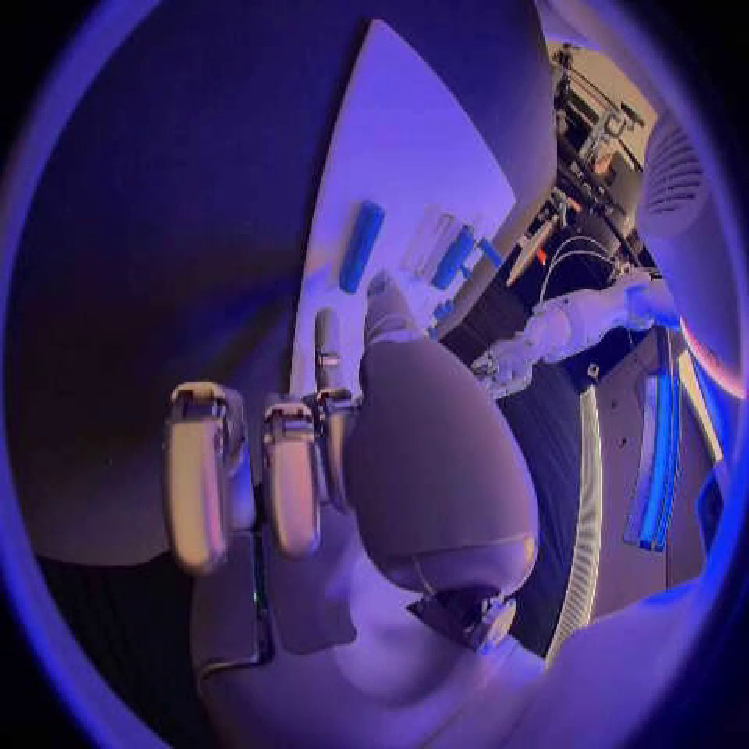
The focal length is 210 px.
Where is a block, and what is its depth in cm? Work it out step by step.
Pixel: (361, 245)
Endpoints: (343, 289), (375, 203)
Apparent span = sqrt((375 - 343)**2 + (289 - 203)**2) = 92 px
Physical span ~ 4.9 cm
Distance = focal length * physical span / apparent span = 210 * 4.9 / 92 = 11.2 cm
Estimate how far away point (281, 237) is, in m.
0.09
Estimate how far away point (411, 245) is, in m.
0.18
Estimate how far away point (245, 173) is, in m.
0.06
